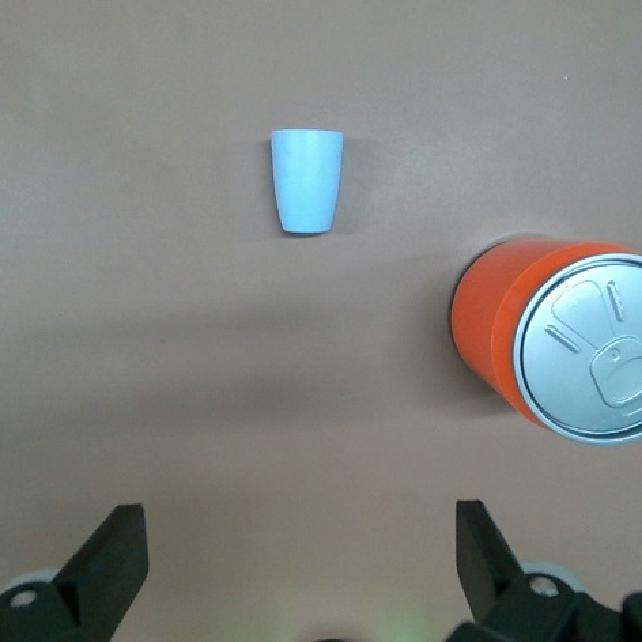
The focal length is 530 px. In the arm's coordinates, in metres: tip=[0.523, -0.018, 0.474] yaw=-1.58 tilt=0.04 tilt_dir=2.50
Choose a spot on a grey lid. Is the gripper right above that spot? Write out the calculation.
Grey lid: at (578, 343)
Going straight down, the gripper lands at: (333, 309)
Gap right in the image: about 0.209 m
Gap up in the image: about -0.005 m
Image right, in the arm's axes = (cos(yaw), sin(yaw)) = (cos(-1.58), sin(-1.58)) = (-0.009, -1.000)
Image up, in the arm's axes = (-sin(yaw), cos(yaw)) = (1.000, -0.009)
Move = gap right * image right + gap up * image up = 0.209 * (-0.009, -1.000) + (-0.005) * (1.000, -0.009) = (-0.007, -0.209) m
New position = tip + move = (0.523, -0.018) + (-0.007, -0.209) = (0.516, -0.227) m
Length of the move = sqrt((-0.007)^2 + (-0.209)^2) = 0.209 m
Lined up (within 0.02 m)? 0.209 >= 0.02, so no
